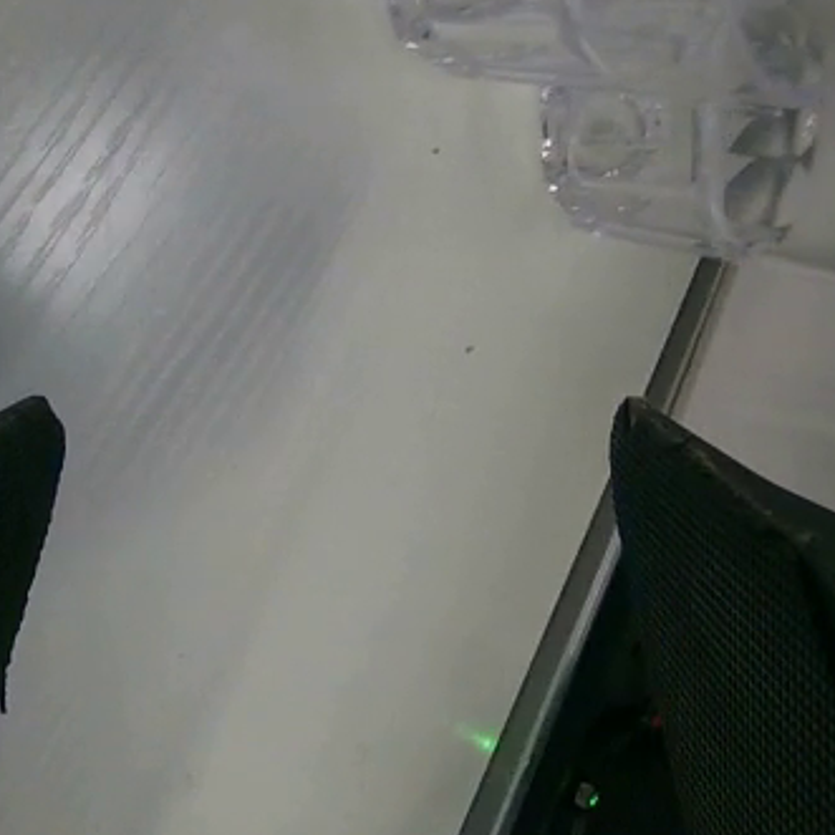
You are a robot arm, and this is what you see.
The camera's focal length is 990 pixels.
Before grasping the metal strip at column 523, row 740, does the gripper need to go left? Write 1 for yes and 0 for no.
0

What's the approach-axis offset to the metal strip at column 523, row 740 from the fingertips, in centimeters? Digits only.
0.8

